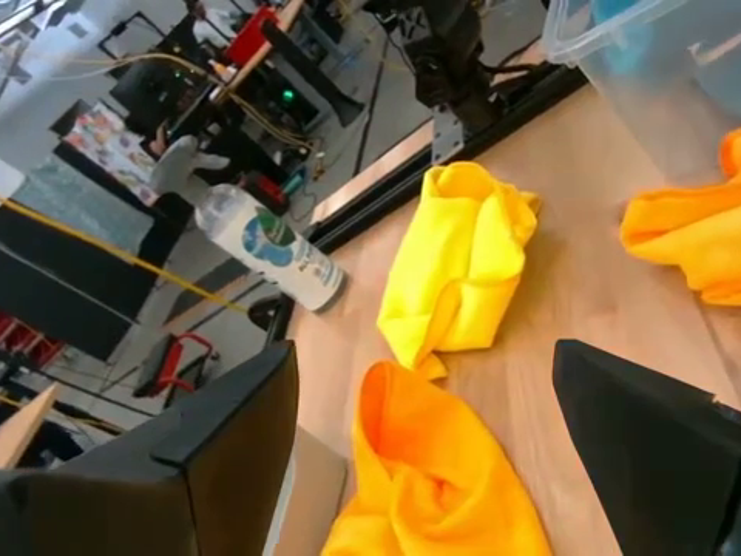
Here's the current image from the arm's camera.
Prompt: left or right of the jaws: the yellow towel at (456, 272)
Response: right

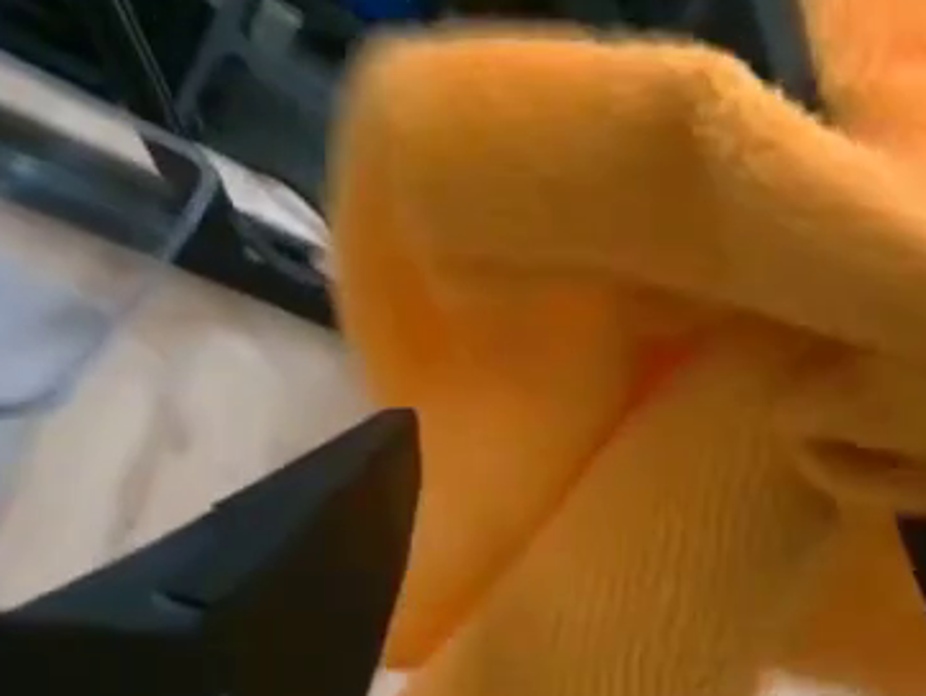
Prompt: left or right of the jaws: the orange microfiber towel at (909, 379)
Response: right

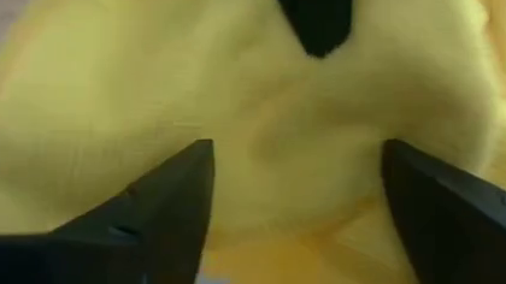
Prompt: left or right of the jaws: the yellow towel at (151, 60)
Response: left

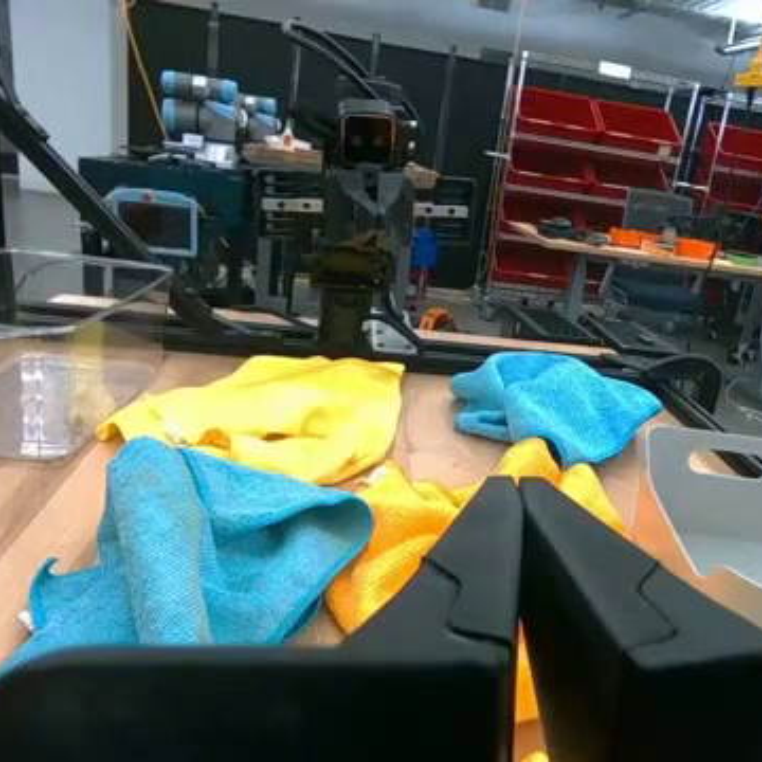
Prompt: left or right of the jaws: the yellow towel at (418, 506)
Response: left

